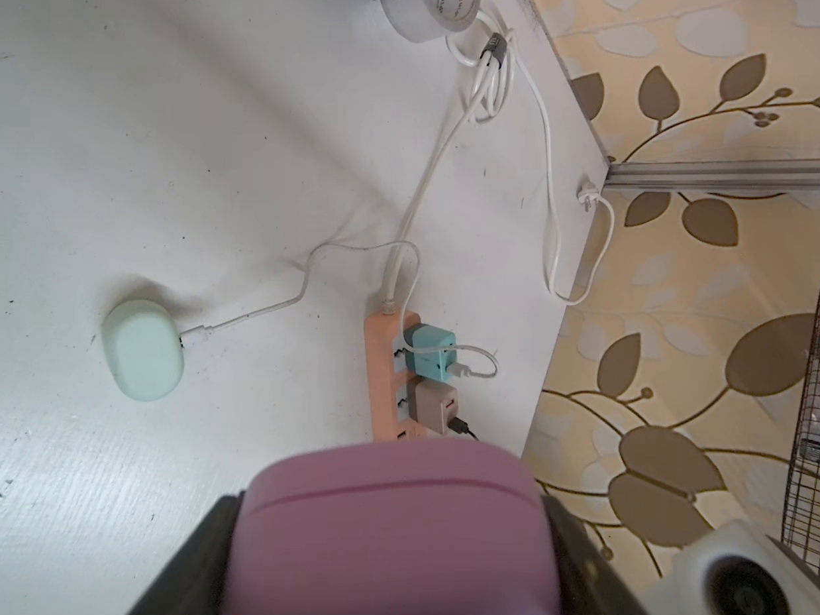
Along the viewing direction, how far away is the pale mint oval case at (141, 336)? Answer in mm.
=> I'd say 269 millimeters.
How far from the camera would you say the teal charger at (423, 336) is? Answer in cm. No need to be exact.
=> 41 centimeters, roughly.
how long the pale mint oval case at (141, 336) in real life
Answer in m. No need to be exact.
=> Estimated 0.06 meters.
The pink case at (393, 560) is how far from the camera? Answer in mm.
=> Maybe 65 millimeters.
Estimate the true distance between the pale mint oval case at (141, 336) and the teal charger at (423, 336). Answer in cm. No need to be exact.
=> The distance is about 23 centimeters.
